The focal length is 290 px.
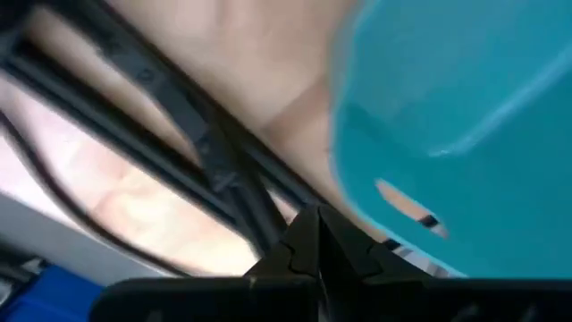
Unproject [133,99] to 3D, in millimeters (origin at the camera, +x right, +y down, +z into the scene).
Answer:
(-118, -49, 219)

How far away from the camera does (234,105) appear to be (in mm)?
221

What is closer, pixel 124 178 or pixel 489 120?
pixel 489 120

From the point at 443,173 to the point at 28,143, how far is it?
346 mm

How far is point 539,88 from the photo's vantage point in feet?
0.70

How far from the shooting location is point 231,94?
0.707 ft

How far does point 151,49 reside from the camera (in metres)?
0.20

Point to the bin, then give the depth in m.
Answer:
[456, 125], 0.231 m

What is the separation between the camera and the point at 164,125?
9.12 inches

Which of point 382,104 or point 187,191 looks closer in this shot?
point 382,104

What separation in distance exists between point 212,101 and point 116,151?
9.5cm

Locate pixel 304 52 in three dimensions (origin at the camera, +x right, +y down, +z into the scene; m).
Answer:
(0.011, -0.077, 0.199)

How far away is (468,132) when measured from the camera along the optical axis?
234 millimetres

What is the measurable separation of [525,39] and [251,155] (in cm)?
20.9

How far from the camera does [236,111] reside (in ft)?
0.73

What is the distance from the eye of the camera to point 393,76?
20.9 cm

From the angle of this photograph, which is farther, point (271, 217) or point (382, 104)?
point (382, 104)

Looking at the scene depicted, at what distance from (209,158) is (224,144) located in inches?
0.58
